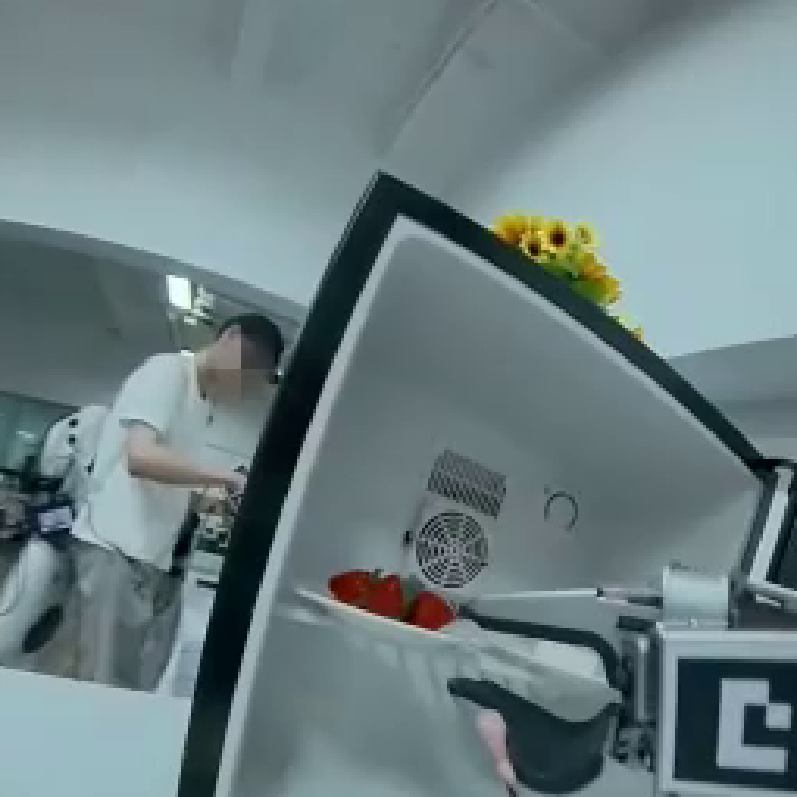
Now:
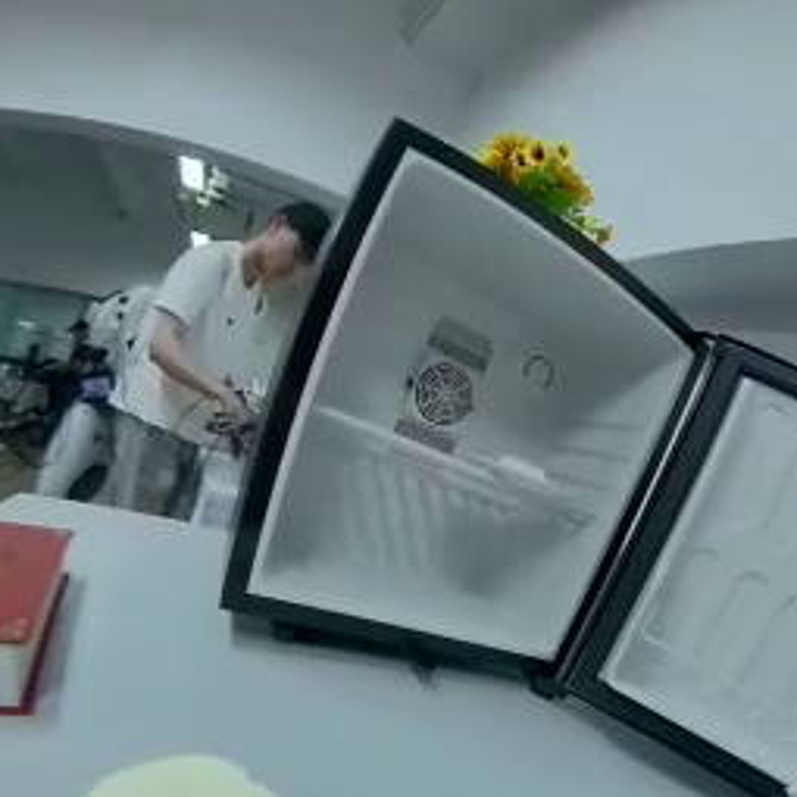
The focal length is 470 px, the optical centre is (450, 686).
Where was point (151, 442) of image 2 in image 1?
[128, 571]
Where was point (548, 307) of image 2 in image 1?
[578, 435]
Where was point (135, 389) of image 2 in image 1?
[105, 513]
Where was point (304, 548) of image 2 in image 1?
[283, 765]
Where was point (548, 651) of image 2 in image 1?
out of view
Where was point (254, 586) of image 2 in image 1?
out of view
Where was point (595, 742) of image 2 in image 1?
out of view
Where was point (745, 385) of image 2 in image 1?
out of view
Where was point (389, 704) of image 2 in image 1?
out of view
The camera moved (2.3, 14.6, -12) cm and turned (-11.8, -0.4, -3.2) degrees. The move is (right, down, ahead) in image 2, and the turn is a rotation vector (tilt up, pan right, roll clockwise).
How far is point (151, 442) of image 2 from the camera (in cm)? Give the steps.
In image 1: (128, 571)
Lens distortion: too large to triangulate
Depth by eye ≈ 122.7 cm
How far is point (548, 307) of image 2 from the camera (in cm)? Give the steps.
In image 1: (578, 435)
Lens distortion: too large to triangulate
Depth by eye ≈ 48.2 cm
